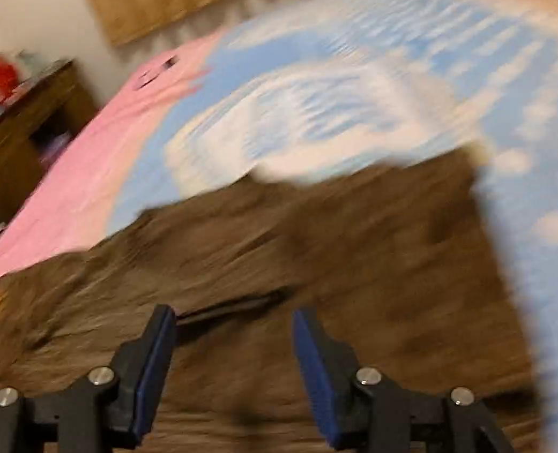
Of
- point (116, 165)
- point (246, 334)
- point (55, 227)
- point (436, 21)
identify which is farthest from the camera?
point (436, 21)

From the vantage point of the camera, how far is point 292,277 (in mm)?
197

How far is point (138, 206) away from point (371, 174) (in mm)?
238

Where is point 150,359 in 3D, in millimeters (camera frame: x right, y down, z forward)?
(-34, 37, 80)

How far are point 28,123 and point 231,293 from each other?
1.784 meters

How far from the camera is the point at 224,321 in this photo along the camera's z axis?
7.38 inches

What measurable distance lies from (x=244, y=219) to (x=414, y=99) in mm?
223

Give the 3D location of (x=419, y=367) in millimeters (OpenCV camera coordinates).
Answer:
(69, 65, 135)

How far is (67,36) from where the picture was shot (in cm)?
157.3

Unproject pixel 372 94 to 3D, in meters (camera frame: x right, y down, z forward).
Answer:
(0.109, -0.147, 0.340)

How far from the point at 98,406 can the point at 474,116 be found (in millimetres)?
336

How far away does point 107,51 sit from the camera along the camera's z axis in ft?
5.612

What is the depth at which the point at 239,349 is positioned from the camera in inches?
6.74

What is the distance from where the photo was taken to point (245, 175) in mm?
291

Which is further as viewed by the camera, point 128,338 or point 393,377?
point 128,338

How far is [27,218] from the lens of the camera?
42.2 cm

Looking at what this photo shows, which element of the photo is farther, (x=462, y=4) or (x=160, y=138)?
(x=462, y=4)

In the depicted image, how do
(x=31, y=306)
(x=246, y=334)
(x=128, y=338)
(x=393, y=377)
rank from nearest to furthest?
(x=393, y=377) < (x=246, y=334) < (x=128, y=338) < (x=31, y=306)

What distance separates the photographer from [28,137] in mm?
1300

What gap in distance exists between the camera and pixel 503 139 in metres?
0.228

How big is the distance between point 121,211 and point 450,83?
39.8cm

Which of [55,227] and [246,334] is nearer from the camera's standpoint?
[246,334]

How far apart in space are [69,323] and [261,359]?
17.5cm
